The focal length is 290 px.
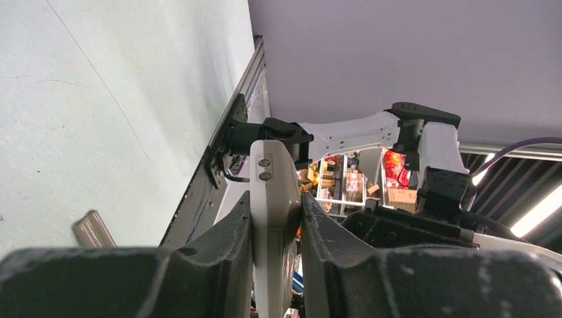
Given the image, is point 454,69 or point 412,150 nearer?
point 412,150

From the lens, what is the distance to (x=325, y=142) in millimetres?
503

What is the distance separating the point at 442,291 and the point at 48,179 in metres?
0.255

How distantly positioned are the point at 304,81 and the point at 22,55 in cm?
65.6

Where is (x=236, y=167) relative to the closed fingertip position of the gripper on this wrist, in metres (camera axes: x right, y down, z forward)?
(-0.095, -0.001, 0.437)

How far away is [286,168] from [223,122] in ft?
1.359

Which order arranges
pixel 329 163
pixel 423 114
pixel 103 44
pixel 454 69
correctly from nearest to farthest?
pixel 103 44 < pixel 423 114 < pixel 454 69 < pixel 329 163

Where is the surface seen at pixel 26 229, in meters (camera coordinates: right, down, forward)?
(-0.174, 0.048, 0.191)

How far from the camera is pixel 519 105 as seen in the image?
71.9cm

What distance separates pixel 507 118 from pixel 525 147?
4.99 inches

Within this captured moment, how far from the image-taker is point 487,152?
2.664ft

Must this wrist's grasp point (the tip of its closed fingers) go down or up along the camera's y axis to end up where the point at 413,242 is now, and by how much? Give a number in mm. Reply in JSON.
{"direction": "down", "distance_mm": 49}

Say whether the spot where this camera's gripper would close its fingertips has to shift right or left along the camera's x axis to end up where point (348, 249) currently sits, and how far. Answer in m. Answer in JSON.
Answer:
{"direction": "right", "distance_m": 0.019}

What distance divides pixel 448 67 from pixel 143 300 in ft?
2.641

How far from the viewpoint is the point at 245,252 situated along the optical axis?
89 millimetres

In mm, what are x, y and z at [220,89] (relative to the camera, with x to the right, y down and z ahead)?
(-110, -122, 497)

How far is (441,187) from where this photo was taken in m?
0.344

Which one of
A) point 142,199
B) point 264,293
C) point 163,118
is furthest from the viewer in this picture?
point 163,118

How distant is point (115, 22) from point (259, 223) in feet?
0.809

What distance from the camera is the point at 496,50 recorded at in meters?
0.635

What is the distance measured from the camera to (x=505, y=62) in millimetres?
650

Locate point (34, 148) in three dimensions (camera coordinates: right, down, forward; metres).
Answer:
(-0.170, -0.007, 0.192)

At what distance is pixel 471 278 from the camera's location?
31 mm

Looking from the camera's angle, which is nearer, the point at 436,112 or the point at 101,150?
the point at 101,150

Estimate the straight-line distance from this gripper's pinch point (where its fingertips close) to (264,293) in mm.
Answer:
49

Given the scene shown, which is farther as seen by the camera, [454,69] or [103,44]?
[454,69]

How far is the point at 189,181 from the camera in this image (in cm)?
41.6
